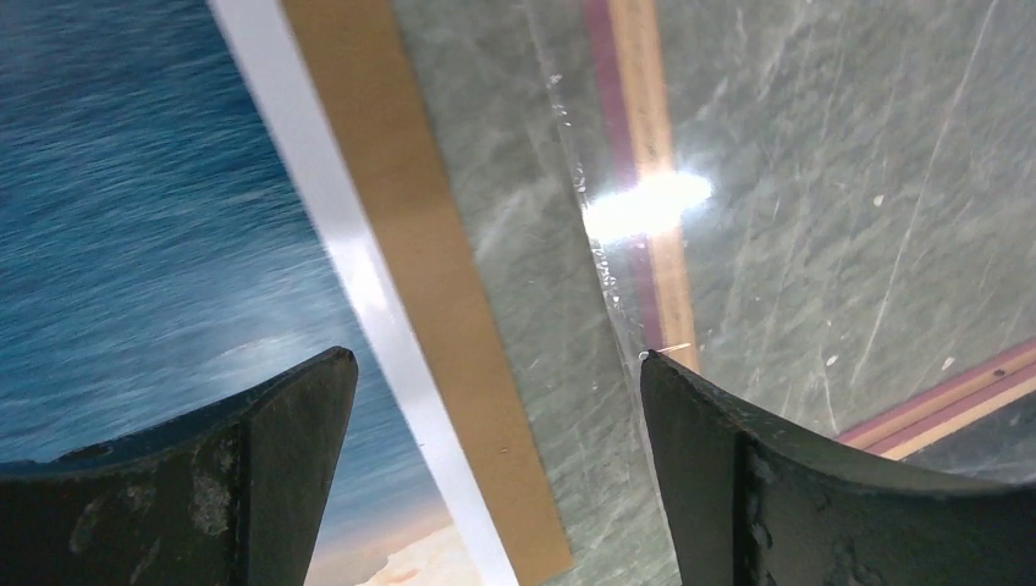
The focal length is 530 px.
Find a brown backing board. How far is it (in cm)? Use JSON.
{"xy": [347, 33], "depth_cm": 15.5}
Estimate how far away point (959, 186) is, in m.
0.27
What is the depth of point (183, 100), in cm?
14.9
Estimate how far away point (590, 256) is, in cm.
21.9
